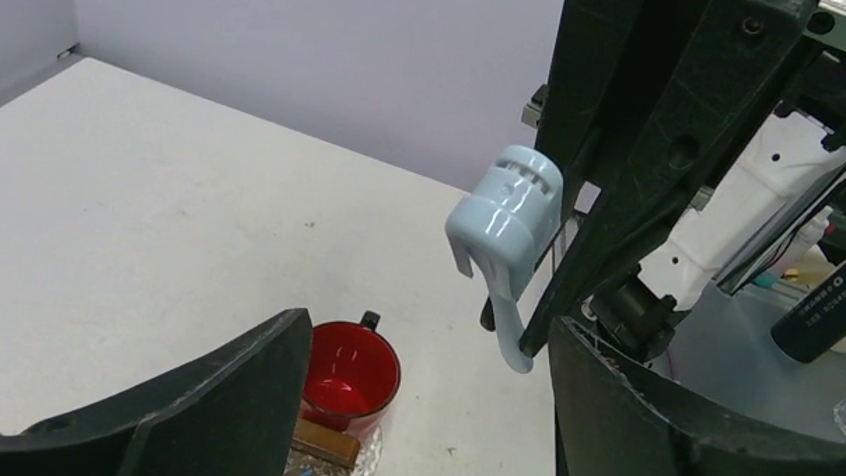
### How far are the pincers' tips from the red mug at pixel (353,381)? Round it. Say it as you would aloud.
thirty-seven centimetres

